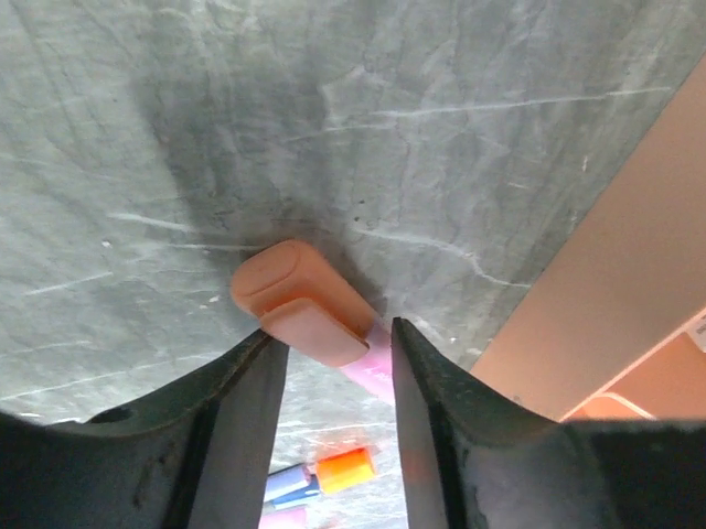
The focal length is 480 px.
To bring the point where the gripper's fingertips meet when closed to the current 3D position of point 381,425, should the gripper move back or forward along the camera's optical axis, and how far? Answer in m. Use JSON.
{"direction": "forward", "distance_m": 0.106}

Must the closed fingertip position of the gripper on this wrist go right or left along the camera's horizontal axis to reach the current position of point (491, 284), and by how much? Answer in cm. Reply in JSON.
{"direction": "right", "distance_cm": 5.3}

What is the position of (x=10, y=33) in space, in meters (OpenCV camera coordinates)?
(-0.050, -0.034, 0.069)

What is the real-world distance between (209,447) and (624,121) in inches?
4.56

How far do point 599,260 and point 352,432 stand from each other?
0.162 meters

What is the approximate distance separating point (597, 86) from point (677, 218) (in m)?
0.038

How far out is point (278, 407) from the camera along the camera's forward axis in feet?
0.439

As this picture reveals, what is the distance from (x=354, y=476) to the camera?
0.281 metres

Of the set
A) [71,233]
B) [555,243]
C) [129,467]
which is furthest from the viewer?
[555,243]

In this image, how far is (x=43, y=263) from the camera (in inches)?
4.14

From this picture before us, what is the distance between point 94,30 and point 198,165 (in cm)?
2.9

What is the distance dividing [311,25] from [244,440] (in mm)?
78

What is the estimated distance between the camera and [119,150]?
8.8cm

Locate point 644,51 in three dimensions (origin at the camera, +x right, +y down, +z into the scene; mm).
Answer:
(61, -45, 99)

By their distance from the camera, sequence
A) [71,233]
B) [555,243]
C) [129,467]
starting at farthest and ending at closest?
1. [555,243]
2. [71,233]
3. [129,467]

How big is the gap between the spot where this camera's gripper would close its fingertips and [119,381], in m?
0.073

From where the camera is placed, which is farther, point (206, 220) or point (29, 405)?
point (29, 405)

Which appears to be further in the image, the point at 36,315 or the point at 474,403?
the point at 36,315

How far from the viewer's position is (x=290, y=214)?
0.367 feet

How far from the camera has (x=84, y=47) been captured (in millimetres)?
73

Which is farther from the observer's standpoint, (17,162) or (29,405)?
(29,405)

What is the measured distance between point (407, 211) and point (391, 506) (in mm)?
429

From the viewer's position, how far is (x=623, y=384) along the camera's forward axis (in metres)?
0.150

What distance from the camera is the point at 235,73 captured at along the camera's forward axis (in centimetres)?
8.2

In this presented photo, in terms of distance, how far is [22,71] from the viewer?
73mm

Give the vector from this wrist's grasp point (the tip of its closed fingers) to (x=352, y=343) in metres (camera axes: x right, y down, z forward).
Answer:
(0.005, 0.004, -0.015)

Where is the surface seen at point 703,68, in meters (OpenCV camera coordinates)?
(0.077, -0.043, 0.104)
